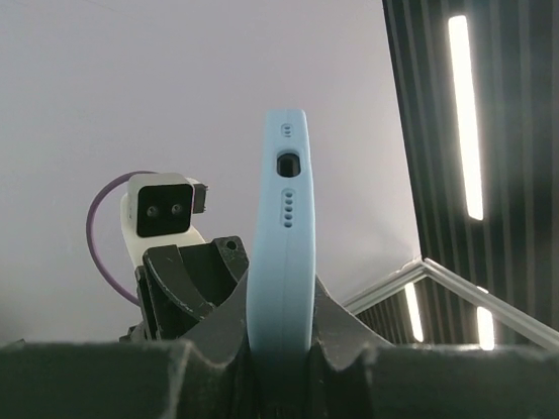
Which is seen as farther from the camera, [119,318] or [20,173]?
[119,318]

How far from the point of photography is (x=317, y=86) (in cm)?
83.6

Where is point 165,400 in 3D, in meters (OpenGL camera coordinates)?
(-0.011, -0.018, -0.037)

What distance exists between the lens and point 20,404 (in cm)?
3.1

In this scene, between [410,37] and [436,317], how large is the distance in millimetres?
2370

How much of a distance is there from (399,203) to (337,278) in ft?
0.830

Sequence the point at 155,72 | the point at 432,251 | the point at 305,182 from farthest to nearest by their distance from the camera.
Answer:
the point at 432,251 → the point at 155,72 → the point at 305,182

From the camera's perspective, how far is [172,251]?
26.6 cm

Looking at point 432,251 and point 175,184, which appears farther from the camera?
point 432,251

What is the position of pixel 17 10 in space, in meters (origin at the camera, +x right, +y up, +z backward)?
(-0.399, 0.303, -0.616)

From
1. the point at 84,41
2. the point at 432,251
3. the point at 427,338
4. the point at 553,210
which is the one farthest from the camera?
the point at 427,338

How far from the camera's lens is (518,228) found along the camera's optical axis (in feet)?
7.361

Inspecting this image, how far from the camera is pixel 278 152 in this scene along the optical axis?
0.102m

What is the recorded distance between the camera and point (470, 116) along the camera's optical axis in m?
2.268

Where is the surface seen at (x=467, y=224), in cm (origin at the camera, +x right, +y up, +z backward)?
(126.5, -10.2, -262.0)

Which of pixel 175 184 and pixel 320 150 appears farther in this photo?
pixel 320 150

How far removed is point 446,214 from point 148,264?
2852 mm

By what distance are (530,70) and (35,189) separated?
2102 millimetres

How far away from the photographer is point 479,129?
7.401 ft

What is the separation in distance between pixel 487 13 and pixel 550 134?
686mm

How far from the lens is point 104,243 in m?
0.765

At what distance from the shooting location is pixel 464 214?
262.0 cm

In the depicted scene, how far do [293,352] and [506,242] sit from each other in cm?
266.6
